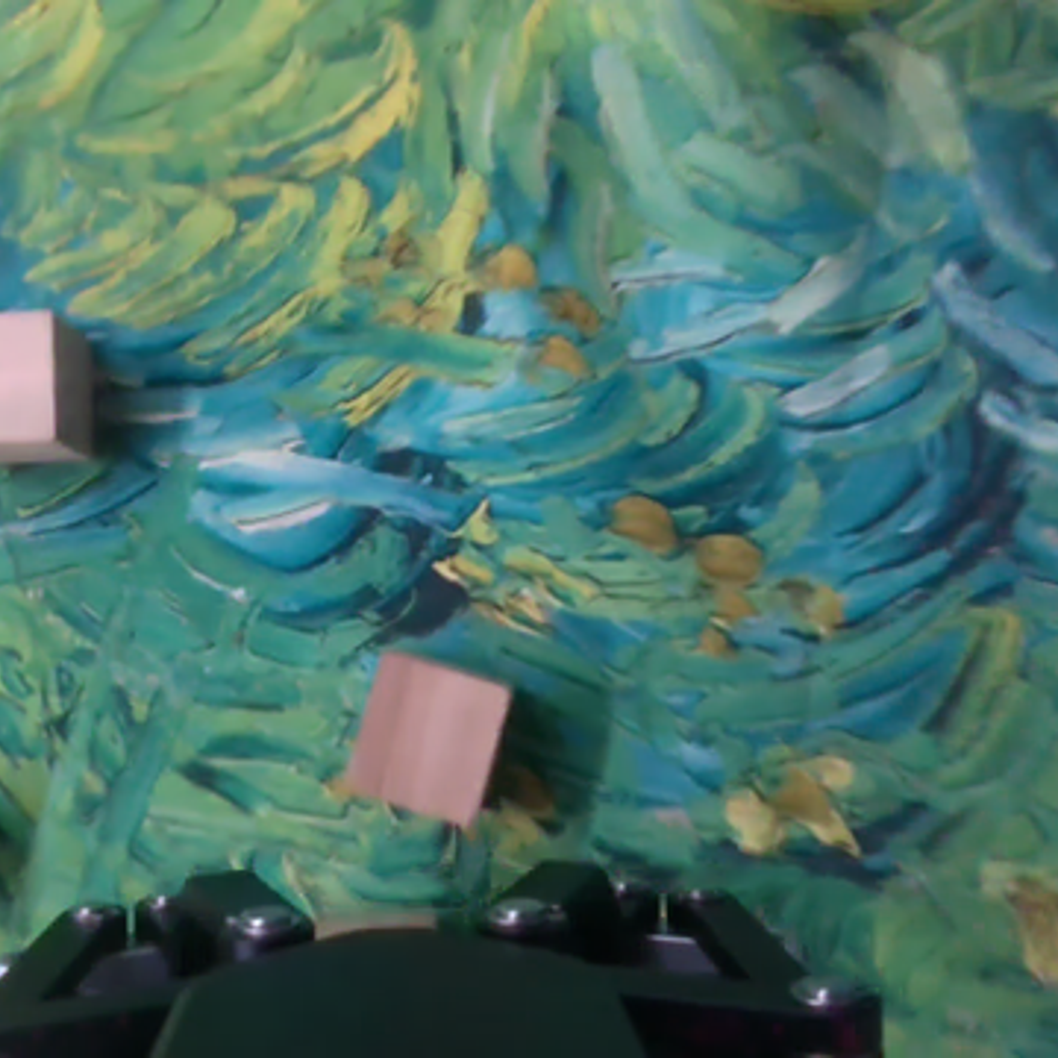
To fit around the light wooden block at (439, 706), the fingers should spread 2.8 centimetres.
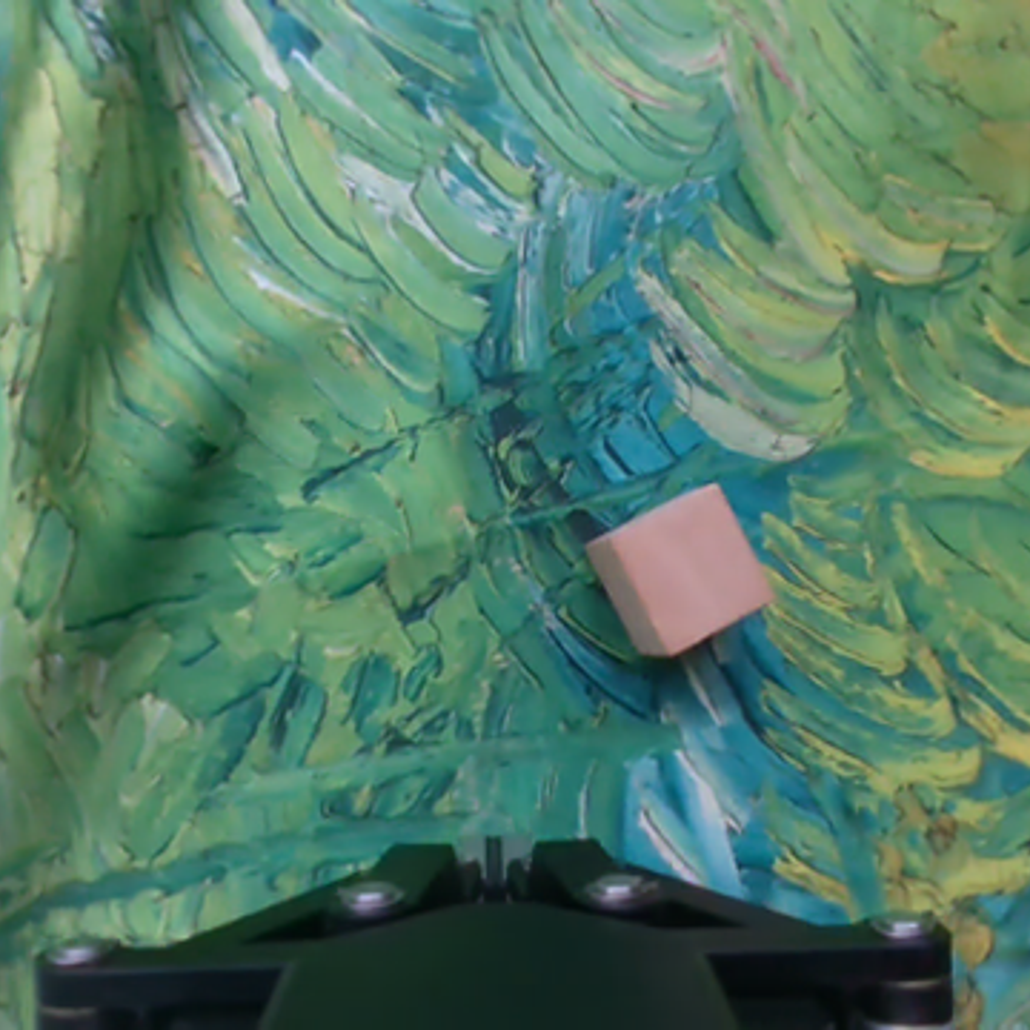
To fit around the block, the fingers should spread 3.5 centimetres.
